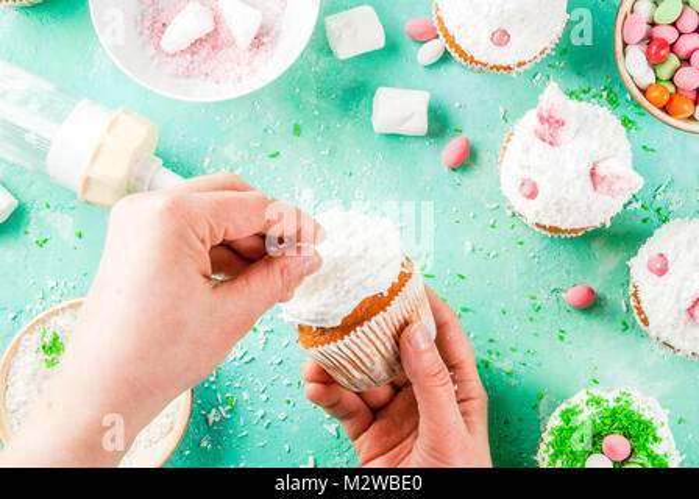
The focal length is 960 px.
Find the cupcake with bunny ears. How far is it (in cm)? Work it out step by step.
Position in the image: (567, 166)
Endpoints: (553, 83), (579, 234)
Apparent span = sqrt((579 - 553)**2 + (234 - 83)**2) = 153 px
Physical span ~ 7.9 cm
Distance = focal length * physical span / apparent span = 960 * 7.9 / 153 = 49.6 cm
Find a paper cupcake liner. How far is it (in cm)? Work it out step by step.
Position in the image: (376, 342)
Endpoints: (336, 379), (426, 295)
Apparent span = sqrt((426 - 336)**2 + (379 - 295)**2) = 123 px
Physical span ~ 5.8 cm
Distance = focal length * physical span / apparent span = 960 * 5.8 / 123 = 45.3 cm
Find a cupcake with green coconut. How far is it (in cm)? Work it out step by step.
Position in the image: (609, 432)
Endpoints: (542, 435), (670, 432)
Apparent span = sqrt((670 - 542)**2 + (435 - 432)**2) = 128 px
Physical span ~ 6.7 cm
Distance = focal length * physical span / apparent span = 960 * 6.7 / 128 = 50.2 cm
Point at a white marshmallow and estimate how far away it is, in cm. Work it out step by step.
Position in the image: (354, 31)
Endpoints: (328, 38), (383, 27)
Apparent span = sqrt((383 - 328)**2 + (38 - 27)**2) = 56 px
Physical span ~ 3.1 cm
Distance = focal length * physical span / apparent span = 960 * 3.1 / 56 = 53.1 cm
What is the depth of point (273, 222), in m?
0.422
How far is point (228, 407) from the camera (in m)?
0.530
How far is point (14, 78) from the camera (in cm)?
54.2
